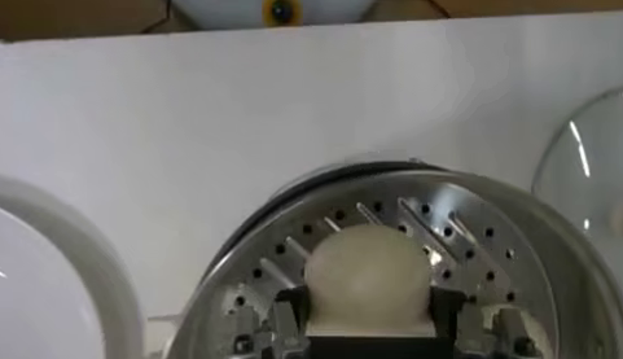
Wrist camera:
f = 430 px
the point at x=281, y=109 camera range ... 43.9 centimeters
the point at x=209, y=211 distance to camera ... 43.3 centimeters
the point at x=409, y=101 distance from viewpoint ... 45.2 centimeters
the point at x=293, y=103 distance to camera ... 44.0 centimeters
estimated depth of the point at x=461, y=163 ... 45.9 centimeters
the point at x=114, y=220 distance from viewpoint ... 42.7 centimeters
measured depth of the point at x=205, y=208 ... 43.3 centimeters
